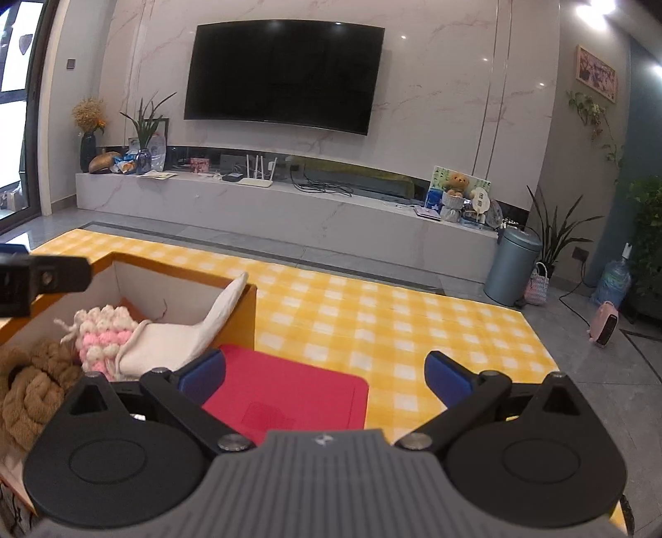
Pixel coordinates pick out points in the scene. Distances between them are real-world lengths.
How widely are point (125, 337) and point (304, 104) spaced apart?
171.9 cm

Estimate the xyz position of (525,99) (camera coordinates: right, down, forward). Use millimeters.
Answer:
(1257, -1161, 1436)

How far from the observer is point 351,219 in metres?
1.701

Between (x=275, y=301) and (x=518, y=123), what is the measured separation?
76.93 inches

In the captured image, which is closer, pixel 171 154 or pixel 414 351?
pixel 414 351

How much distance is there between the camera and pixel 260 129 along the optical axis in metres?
1.775

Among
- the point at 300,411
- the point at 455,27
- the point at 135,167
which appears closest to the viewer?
the point at 300,411

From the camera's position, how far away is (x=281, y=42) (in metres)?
1.420

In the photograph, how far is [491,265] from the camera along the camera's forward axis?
169.0 centimetres

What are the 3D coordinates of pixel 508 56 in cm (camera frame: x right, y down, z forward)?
(113.6, -142.4, 132.5)

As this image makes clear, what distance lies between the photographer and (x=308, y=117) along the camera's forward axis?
162.0cm

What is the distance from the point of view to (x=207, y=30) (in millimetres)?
1392

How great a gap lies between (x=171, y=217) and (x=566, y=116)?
9.193 feet

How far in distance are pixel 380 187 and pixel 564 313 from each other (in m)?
1.479

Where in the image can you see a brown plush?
(33, 385)

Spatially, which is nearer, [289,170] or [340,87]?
[340,87]

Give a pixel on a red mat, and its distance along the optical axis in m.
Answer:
[289, 397], 0.167 m

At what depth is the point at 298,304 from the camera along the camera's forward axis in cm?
47.3

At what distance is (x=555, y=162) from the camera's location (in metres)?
1.593

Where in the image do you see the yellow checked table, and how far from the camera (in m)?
(393, 323), 0.466 m
